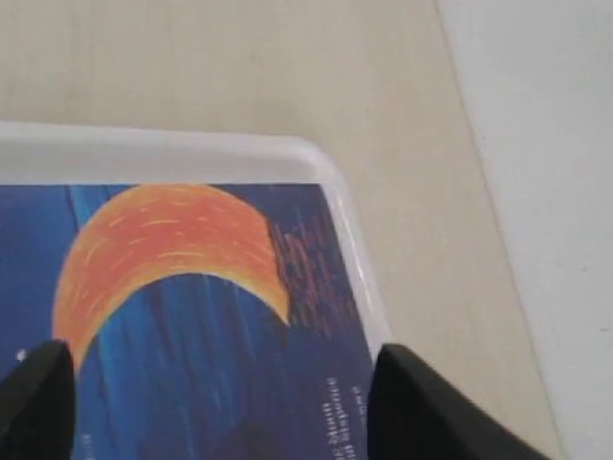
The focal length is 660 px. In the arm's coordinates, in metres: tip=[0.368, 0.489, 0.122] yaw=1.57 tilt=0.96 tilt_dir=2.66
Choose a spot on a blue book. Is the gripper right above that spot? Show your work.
Blue book: pixel (199, 301)
Where the gripper would land: (16, 450)
Error right in the picture ~ 0.063 m
Error up in the picture ~ 0.060 m
Picture right, in the arm's axes = (cos(yaw), sin(yaw)) = (cos(1.57), sin(1.57)) = (0.001, 1.000)
Picture up, in the arm's axes = (-sin(yaw), cos(yaw)) = (-1.000, 0.001)
Move = error right * picture right + error up * picture up = 0.063 * (0.001, 1.000) + 0.060 * (-1.000, 0.001) = (-0.060, 0.063) m
Target = tip + move = (0.368, 0.489) + (-0.060, 0.063) = (0.308, 0.552) m
Length of the move = sqrt((-0.060)**2 + 0.063**2) = 0.087 m
Lined up (within 0.02 m)? 0.087 >= 0.02, so no
